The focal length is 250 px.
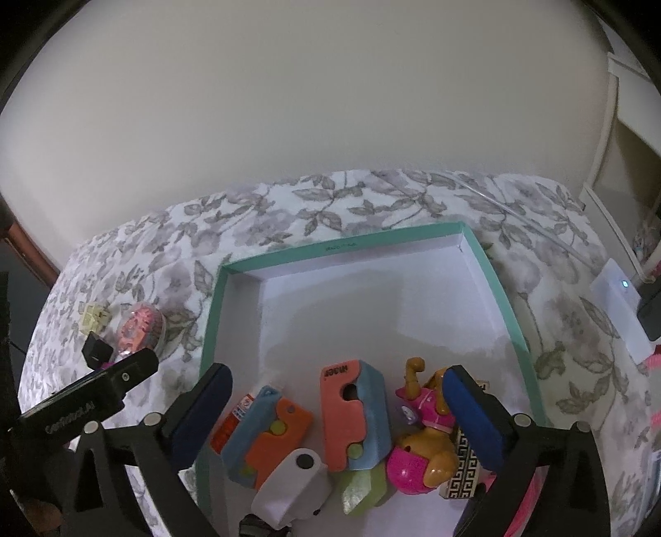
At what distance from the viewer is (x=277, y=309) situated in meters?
0.218

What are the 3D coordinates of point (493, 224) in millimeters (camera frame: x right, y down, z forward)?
(172, -72, 232)

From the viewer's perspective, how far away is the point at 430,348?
0.175 m

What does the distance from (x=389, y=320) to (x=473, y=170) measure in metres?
0.270

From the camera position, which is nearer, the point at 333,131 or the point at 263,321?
the point at 263,321

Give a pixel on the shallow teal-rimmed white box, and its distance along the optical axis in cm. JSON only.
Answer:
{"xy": [413, 244], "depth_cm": 21.9}

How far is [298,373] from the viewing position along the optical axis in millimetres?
183

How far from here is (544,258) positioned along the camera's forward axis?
0.648 ft

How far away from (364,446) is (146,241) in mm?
445

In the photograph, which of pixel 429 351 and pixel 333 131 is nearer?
pixel 429 351

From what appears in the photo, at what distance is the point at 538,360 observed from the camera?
14.9cm

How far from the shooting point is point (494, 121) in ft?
0.794

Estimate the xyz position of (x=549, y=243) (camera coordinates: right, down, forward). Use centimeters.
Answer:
(24.0, -5.3, 20.6)

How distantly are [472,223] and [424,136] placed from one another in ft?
0.490

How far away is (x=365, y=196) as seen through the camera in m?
0.289

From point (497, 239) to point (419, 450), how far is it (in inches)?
8.48

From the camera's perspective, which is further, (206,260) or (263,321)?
(206,260)

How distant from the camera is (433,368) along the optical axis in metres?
0.166
